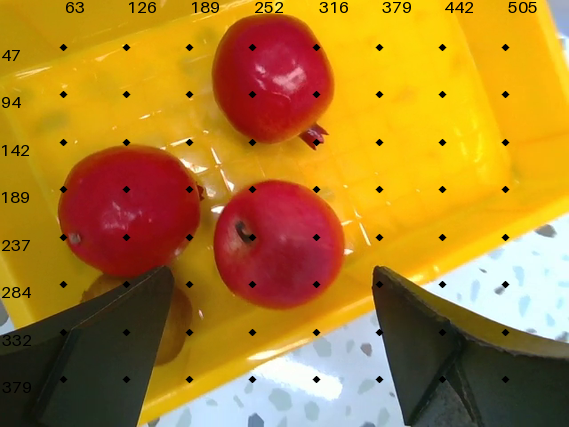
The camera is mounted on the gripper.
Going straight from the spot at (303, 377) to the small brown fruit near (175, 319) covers 11 centimeters.
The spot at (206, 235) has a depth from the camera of 25 centimeters.
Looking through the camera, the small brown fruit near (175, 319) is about 21 centimeters away.
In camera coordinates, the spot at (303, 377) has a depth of 26 centimeters.
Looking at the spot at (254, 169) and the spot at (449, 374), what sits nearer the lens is the spot at (449, 374).
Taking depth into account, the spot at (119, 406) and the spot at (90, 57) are 23 centimeters apart.
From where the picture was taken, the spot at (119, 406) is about 10 centimeters away.
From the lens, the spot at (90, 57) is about 24 centimeters away.
